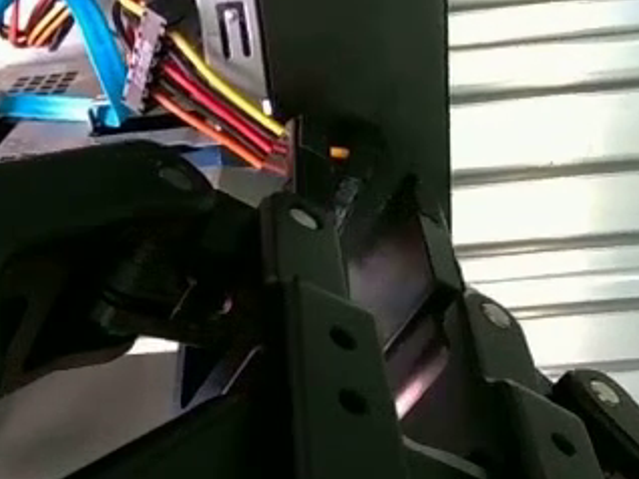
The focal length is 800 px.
Please determine how far apart the point at column 51, row 423 and the point at column 537, row 473 are. [centimetres] Return JSON.

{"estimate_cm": 22.6}

Judge whether the point at column 51, row 423 lies more than 10 cm away from the camera. Return JSON.

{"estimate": true}

For the log: distance between the point at column 49, row 103 and the point at column 135, row 256? [centimetres] Return JSON.

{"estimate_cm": 17.3}

